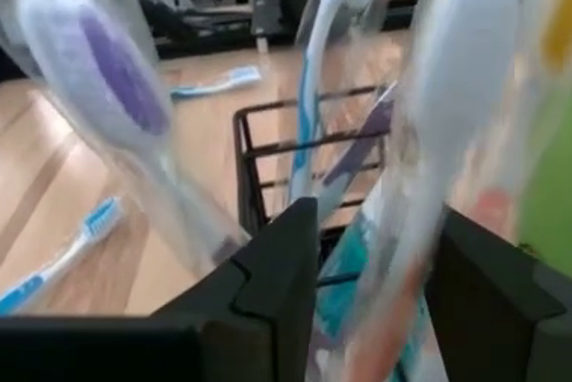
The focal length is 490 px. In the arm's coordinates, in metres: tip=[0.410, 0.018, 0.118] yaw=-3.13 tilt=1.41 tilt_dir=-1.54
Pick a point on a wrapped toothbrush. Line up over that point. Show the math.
Wrapped toothbrush: at (442, 132)
Going straight down, the gripper lands: below the picture
Gap right in the picture ~ 0.012 m
Gap up in the picture ~ -0.022 m (as if seen from straight overhead; perspective puts the point's pixel above the landing spot)
Picture right, in the arm's axes = (cos(yaw), sin(yaw)) = (cos(-3.13), sin(-3.13)) = (-1.000, -0.012)
Picture up, in the arm's axes = (-sin(yaw), cos(yaw)) = (0.012, -1.000)
Move = gap right * picture right + gap up * picture up = 0.012 * (-1.000, -0.012) + (-0.022) * (0.012, -1.000) = (-0.012, 0.022) m
Goal = tip + move = (0.410, 0.018) + (-0.012, 0.022) = (0.398, 0.040) m
Distance to move = sqrt((-0.012)**2 + 0.022**2) = 0.025 m
Lined up to begin with (within 0.02 m)? 0.025 >= 0.02, so no
